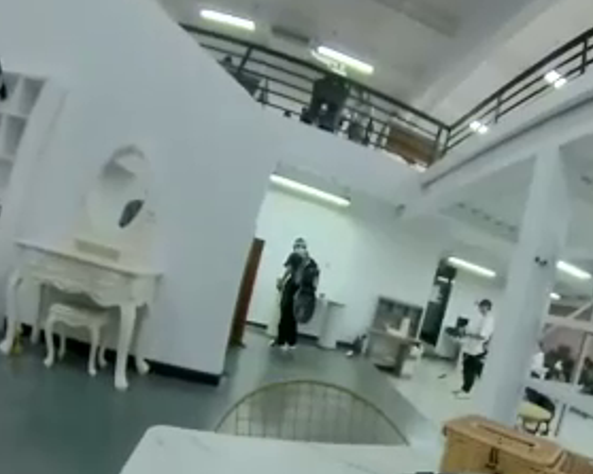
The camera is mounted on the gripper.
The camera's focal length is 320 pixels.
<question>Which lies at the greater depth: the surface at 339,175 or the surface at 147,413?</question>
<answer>For the surface at 339,175 versus the surface at 147,413, the deeper object is the surface at 339,175.</answer>
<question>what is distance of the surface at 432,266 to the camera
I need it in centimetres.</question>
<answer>In this image, the depth of the surface at 432,266 is roughly 518 cm.</answer>
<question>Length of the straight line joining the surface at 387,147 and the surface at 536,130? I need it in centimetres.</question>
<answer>A string stretched from the surface at 387,147 to the surface at 536,130 would measure 270 cm.</answer>
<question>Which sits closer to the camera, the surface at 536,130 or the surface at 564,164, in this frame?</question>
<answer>Looking at the surface at 536,130 and the surface at 564,164, what sits nearer the lens is the surface at 564,164.</answer>
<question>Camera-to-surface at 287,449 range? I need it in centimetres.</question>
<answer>Seen from the camera, the surface at 287,449 lies at a depth of 45 cm.</answer>
